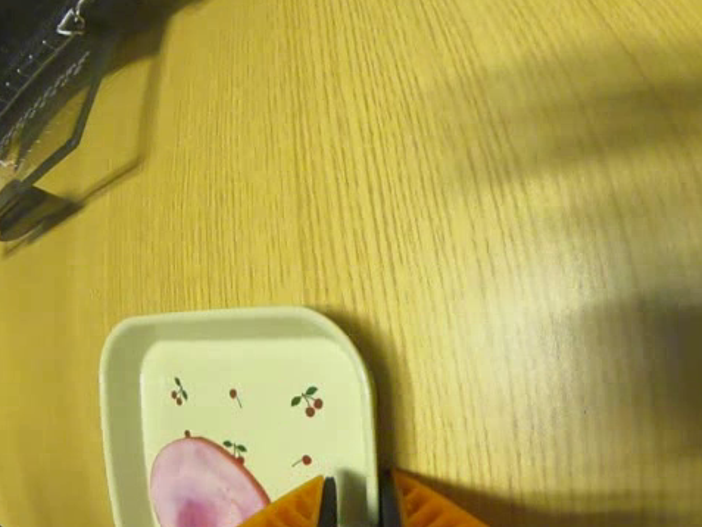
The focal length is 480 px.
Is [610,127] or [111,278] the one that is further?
[111,278]

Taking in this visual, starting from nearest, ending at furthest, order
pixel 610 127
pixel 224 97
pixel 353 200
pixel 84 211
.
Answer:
pixel 610 127
pixel 353 200
pixel 224 97
pixel 84 211

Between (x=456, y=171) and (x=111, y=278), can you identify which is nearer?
(x=456, y=171)

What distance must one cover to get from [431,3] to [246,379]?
0.626 feet

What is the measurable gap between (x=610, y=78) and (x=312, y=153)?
118 mm

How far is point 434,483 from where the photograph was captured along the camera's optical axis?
13.7 cm

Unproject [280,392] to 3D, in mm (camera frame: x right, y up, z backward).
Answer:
(-26, -54, -168)

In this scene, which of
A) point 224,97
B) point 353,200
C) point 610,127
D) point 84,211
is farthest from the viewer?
point 84,211

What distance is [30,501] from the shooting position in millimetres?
290

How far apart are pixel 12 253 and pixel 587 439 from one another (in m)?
0.458

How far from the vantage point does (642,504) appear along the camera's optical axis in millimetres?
103

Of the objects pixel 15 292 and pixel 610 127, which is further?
pixel 15 292

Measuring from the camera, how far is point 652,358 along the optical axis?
0.369ft

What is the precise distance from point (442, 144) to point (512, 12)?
0.071 meters

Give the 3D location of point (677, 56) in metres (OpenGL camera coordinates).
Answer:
(0.111, 0.082, -0.118)

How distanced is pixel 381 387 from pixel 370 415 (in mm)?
18

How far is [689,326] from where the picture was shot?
10.9 cm

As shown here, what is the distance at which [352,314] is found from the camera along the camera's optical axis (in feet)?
0.539

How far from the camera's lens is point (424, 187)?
0.159 meters

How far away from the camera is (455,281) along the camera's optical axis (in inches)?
5.81

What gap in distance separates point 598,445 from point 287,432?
4.24 inches

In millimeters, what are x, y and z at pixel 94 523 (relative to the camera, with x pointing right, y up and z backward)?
(-169, -189, -231)

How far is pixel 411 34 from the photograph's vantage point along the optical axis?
0.565 ft
